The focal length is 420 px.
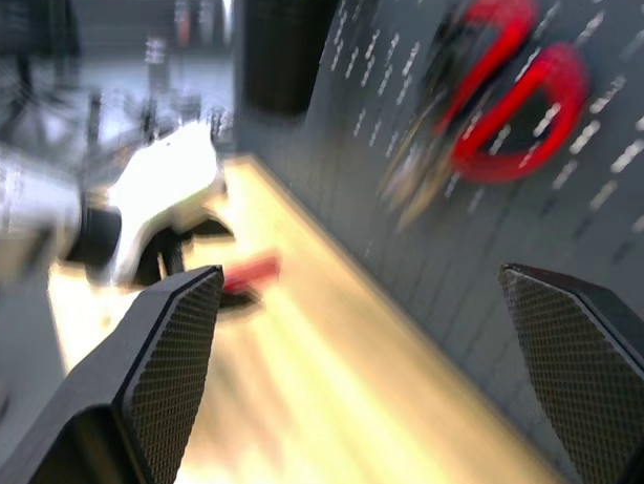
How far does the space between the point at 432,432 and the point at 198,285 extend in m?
0.294

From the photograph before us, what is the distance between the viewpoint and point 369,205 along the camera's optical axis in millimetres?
419

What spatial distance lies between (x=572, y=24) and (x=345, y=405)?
11.51 inches

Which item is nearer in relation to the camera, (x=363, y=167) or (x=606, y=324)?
(x=606, y=324)

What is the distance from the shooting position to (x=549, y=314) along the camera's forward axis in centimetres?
8.4

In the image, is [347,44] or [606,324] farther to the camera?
[347,44]

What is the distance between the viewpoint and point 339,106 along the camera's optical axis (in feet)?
1.348

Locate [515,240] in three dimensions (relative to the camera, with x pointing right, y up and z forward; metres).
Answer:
(0.134, 0.001, 0.285)

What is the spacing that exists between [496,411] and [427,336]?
0.083 metres

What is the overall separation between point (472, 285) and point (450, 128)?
12.7 centimetres

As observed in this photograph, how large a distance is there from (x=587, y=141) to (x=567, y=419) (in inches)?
7.90

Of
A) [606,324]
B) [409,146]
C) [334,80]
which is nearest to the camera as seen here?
[606,324]

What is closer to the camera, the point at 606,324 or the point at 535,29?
the point at 606,324

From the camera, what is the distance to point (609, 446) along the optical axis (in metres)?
0.067

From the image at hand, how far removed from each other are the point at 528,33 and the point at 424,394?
27.2 cm

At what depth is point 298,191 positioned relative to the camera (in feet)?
1.799

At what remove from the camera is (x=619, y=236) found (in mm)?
228

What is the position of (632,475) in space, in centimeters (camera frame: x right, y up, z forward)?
(4.8, -3.6, 6.3)

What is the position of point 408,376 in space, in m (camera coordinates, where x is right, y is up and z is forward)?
(0.074, -0.115, 0.355)

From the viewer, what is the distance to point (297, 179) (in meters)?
0.543

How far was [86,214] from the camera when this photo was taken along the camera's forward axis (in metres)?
0.241

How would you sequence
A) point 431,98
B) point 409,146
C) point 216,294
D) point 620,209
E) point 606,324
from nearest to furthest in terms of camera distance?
point 606,324 → point 216,294 → point 620,209 → point 431,98 → point 409,146

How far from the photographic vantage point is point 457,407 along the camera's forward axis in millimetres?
337
